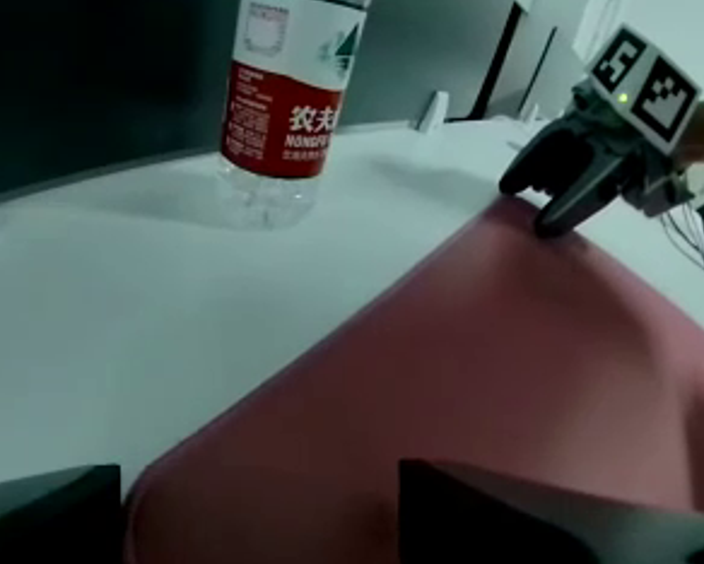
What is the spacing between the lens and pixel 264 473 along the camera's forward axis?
11.1 cm

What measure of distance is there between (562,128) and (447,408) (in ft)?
1.05

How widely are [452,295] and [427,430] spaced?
97 mm

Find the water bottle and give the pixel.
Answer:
(297, 30)

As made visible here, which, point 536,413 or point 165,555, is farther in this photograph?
point 536,413

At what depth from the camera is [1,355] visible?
9.7 centimetres

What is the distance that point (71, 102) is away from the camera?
15.1cm

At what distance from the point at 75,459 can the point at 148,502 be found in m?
0.03

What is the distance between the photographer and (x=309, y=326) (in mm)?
169

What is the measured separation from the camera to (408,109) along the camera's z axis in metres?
0.46

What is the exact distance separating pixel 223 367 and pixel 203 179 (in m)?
0.15

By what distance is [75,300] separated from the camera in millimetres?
129

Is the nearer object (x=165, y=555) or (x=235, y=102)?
(x=165, y=555)

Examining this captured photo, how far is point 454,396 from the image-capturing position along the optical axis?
0.17m

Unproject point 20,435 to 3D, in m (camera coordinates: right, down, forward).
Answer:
(-0.108, 0.053, 0.083)

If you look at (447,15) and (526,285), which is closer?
(526,285)

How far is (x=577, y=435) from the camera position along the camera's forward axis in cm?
17.5

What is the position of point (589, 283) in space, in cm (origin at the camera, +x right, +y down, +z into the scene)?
(21.4, 0.1, 31.2)
